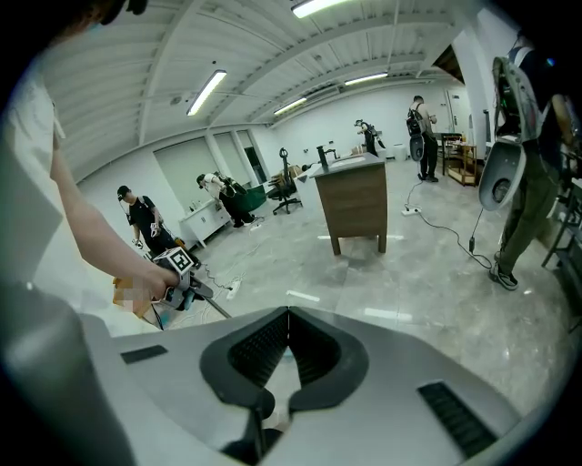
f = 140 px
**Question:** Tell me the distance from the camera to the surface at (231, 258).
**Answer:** 1.94 m

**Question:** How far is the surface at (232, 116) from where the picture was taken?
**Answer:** 3.20 m

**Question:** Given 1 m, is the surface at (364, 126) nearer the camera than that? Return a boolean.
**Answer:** false

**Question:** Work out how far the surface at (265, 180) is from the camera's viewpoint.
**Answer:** 5.14 m

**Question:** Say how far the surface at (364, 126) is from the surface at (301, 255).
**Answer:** 4.67 m

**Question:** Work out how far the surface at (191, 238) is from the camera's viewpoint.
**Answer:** 2.79 m

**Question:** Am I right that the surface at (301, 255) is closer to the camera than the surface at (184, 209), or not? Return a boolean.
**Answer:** true

